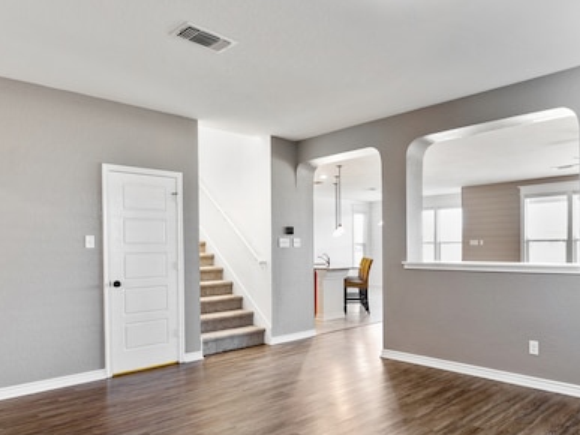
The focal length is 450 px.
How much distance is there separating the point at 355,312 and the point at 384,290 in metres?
3.68

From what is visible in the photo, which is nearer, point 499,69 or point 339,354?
point 499,69

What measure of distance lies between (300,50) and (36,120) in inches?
100.0

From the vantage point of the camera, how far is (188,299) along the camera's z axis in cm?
519

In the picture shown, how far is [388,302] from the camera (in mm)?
4966

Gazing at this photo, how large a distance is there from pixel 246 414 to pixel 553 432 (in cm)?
218

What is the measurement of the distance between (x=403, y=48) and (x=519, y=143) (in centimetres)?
384

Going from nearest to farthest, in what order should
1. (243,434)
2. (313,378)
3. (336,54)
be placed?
(243,434) → (336,54) → (313,378)

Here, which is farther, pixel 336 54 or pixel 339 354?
pixel 339 354

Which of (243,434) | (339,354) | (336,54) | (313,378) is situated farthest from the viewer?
(339,354)

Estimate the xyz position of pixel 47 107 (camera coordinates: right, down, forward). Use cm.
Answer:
(-219, -99, 445)

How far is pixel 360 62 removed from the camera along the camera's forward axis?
370cm

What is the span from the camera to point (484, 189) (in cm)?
1031

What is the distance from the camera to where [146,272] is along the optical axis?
4905 mm

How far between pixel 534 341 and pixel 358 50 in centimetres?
289

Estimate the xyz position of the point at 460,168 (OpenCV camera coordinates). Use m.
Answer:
(3.24, -0.91, 8.34)

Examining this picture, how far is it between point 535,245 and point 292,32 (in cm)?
834

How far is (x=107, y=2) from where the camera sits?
2.95 m

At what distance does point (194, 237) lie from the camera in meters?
5.32

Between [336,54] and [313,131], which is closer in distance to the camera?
[336,54]

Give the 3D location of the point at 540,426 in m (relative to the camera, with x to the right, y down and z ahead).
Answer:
(1.75, 1.45, 2.89)

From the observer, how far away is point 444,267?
4501 millimetres

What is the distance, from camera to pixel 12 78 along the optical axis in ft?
14.0
